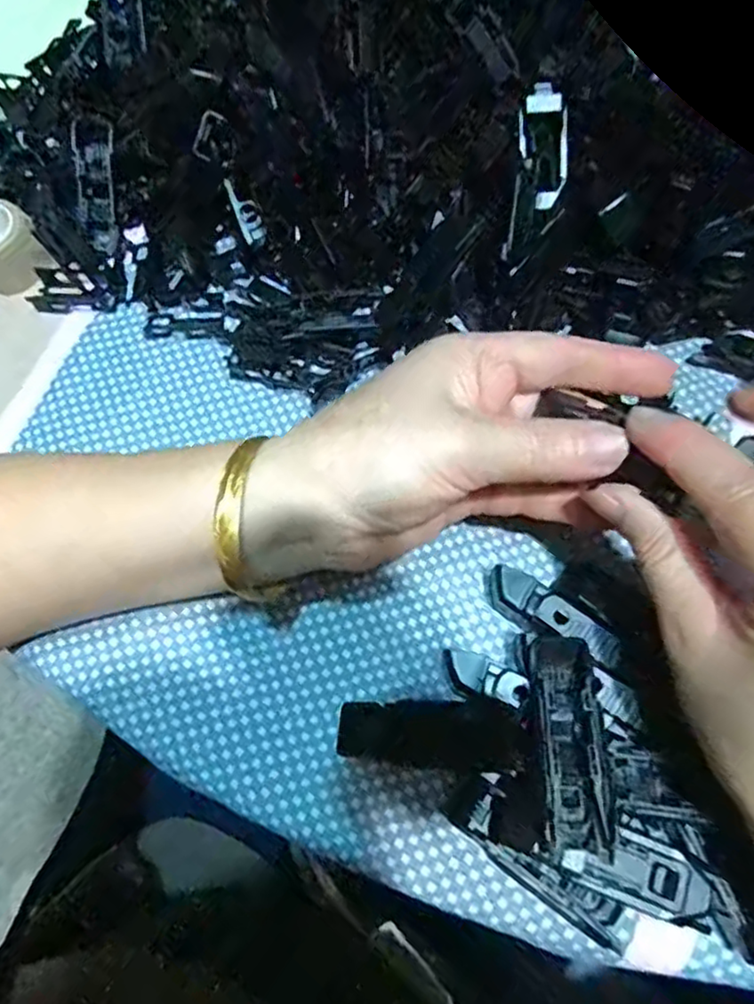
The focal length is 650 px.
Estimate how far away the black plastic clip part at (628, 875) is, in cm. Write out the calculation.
Opposite edges: (566, 851), (707, 913)
Physical span ≈ 4.8 cm
Span in the image = √((707 − 566)² + (913 − 851)²) = 154 px
Distance from the camera = focal length × physical span / span in the image = 650 × 4.8 / 154 = 20.3 cm
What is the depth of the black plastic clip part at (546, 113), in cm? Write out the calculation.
Opposite edges: (543, 82), (543, 212)
Physical span ≈ 5.5 cm
Span in the image = 212 − 82 = 130 px
Distance from the camera = focal length × physical span / span in the image = 650 × 5.5 / 130 = 27.5 cm
